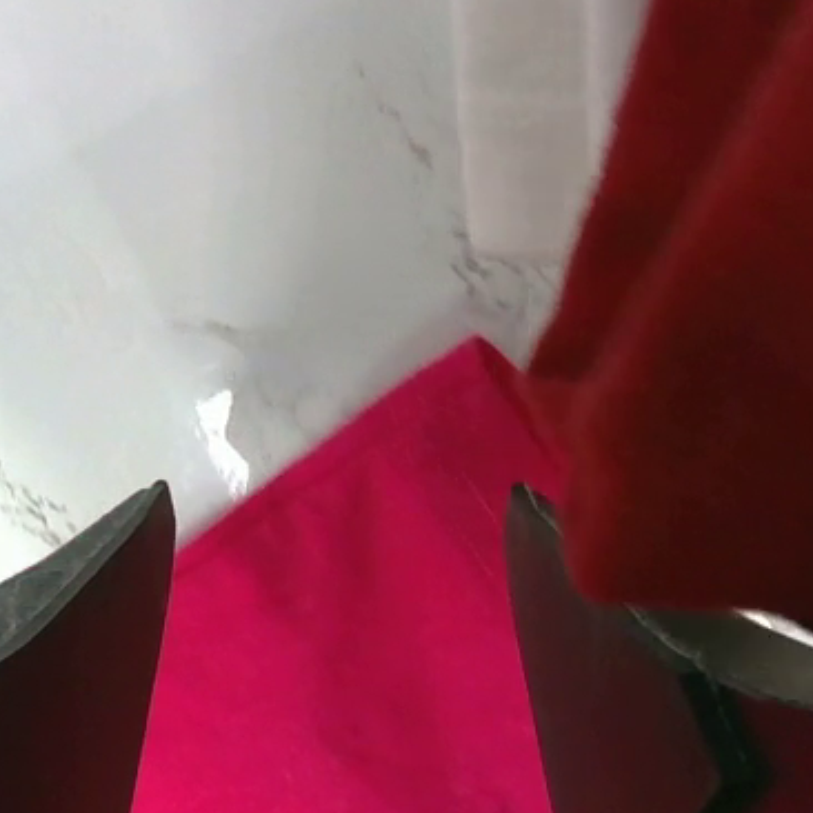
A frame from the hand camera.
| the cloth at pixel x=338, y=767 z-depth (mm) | 188 |
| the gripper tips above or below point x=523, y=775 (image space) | above |
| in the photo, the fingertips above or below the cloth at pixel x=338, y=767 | above |
